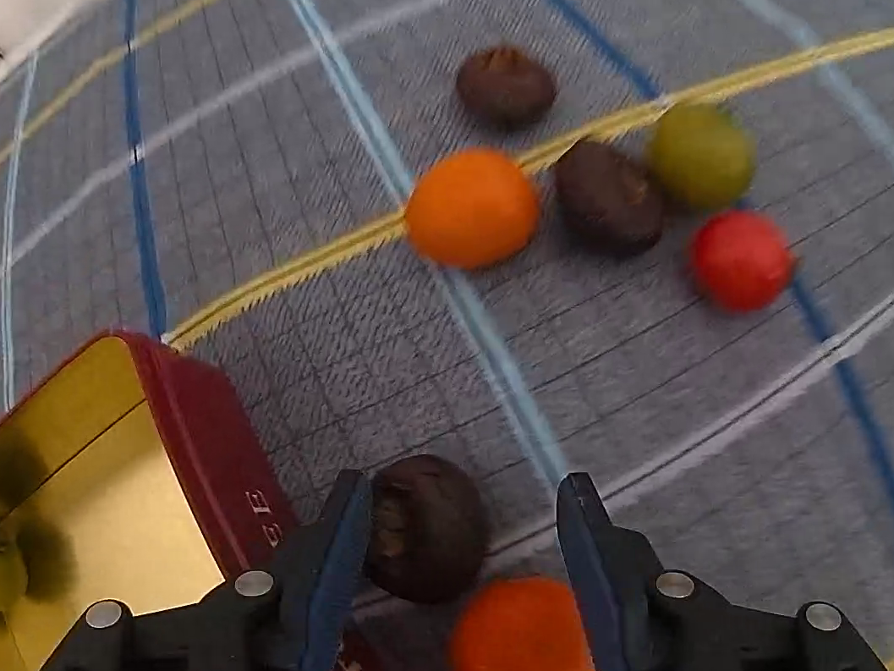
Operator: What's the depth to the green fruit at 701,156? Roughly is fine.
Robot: 14 cm
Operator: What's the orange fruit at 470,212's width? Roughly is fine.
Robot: 4 cm
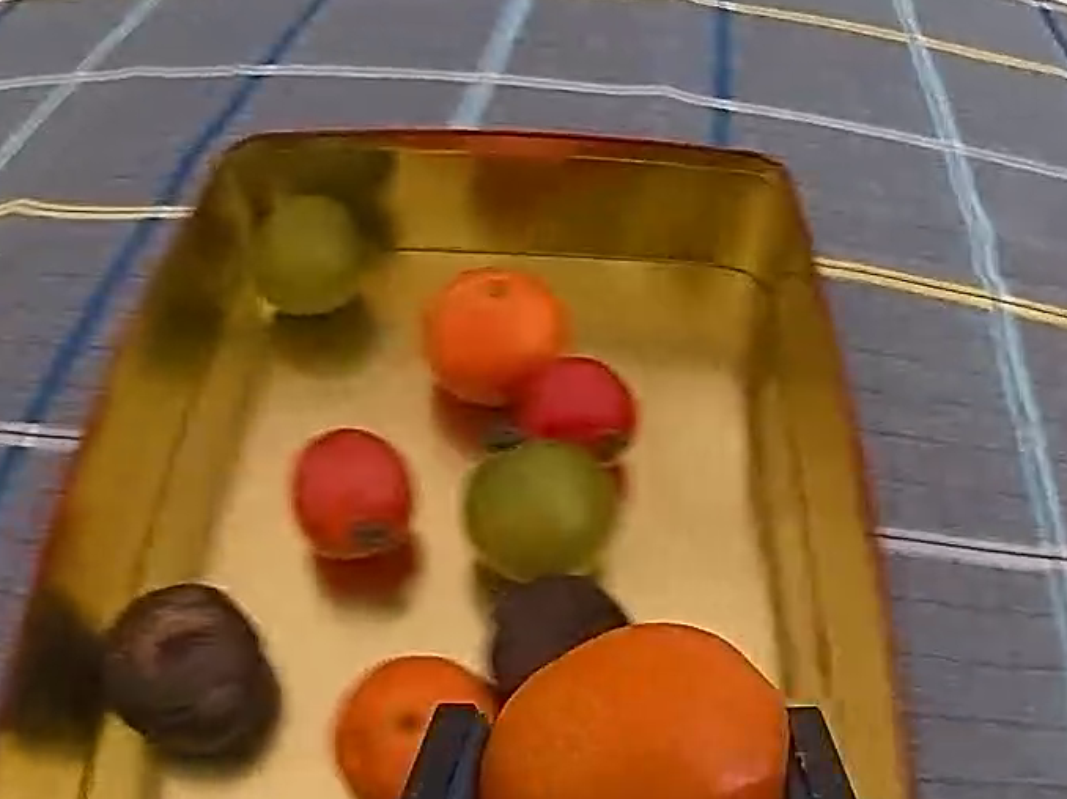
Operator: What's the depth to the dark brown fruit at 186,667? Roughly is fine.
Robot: 19 cm
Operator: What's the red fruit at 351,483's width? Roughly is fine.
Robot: 3 cm
